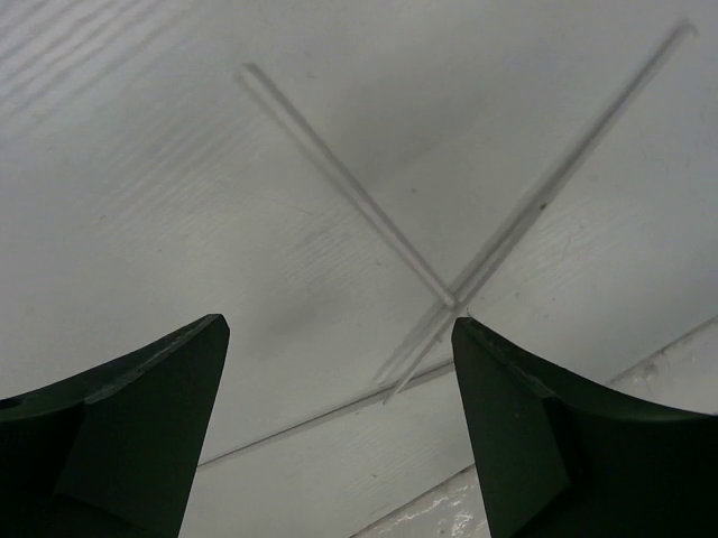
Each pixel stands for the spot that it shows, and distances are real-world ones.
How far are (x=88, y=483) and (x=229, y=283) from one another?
14.1 cm

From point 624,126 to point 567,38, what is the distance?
54mm

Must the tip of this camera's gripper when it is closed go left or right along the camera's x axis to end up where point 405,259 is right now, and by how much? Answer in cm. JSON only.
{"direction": "right", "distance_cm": 3.1}

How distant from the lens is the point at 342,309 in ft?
0.75

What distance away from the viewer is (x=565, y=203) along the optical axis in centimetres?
22.2

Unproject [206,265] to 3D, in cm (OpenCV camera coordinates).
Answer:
(-6.9, -0.5, 20.4)

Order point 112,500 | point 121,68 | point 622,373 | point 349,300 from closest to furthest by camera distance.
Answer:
point 112,500 < point 121,68 < point 349,300 < point 622,373

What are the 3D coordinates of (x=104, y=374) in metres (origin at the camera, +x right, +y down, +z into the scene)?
(-0.052, 0.021, 0.091)

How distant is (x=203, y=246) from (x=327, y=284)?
6.1 cm

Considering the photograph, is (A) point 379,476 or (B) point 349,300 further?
(A) point 379,476

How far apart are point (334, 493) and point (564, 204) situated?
0.23 m

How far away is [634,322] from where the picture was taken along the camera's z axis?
268 mm

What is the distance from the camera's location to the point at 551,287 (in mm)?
245

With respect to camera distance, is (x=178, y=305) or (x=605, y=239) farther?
(x=605, y=239)

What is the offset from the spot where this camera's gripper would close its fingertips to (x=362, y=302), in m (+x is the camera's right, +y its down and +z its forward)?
(0.010, -0.003, 0.078)

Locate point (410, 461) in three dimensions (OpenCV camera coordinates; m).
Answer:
(0.036, 0.123, 0.289)

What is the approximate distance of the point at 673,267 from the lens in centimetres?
25.4

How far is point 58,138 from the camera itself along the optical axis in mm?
170

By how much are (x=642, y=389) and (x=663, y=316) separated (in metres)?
0.06

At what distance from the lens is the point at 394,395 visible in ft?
0.85

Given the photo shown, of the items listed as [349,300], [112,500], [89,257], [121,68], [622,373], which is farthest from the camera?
[622,373]

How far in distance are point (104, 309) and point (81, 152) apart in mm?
73

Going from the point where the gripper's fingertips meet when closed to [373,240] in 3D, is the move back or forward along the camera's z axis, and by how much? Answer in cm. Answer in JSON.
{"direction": "forward", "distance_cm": 6.4}

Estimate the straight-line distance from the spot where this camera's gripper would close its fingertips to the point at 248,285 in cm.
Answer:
7.9

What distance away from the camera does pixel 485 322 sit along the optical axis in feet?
0.81

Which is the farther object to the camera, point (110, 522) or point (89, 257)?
point (89, 257)

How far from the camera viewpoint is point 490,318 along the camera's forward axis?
247 millimetres
